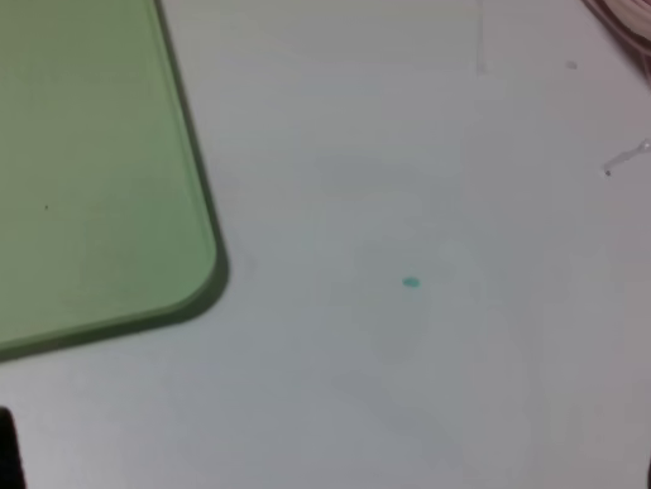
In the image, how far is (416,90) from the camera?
0.488 m

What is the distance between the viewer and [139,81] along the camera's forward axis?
1.555 feet

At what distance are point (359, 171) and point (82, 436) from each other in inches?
8.25

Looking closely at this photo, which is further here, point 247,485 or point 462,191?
point 462,191

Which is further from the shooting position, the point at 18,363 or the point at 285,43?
the point at 285,43

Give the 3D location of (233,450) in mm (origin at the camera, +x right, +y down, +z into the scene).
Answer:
(-42, 95, 351)

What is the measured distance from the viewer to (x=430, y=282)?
0.409 meters

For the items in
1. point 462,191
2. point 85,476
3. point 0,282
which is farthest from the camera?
point 462,191

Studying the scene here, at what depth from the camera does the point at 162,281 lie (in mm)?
396

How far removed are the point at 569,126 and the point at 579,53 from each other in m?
0.067

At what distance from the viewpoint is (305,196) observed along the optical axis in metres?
0.436

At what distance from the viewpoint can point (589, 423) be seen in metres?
0.370

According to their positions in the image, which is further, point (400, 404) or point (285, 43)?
point (285, 43)

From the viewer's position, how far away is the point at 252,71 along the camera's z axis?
48.9 centimetres

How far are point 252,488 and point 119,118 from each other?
0.770ft

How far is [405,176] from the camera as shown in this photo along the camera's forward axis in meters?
0.448

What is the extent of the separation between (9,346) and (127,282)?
0.064m

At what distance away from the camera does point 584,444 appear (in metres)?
0.365

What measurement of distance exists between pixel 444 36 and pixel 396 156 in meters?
0.111

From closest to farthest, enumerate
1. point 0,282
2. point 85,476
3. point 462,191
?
point 85,476, point 0,282, point 462,191

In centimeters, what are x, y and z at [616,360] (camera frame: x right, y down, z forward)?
(14.5, 5.8, 39.0)

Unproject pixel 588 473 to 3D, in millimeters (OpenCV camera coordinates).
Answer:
(120, 105, 357)

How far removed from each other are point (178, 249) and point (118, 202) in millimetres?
47
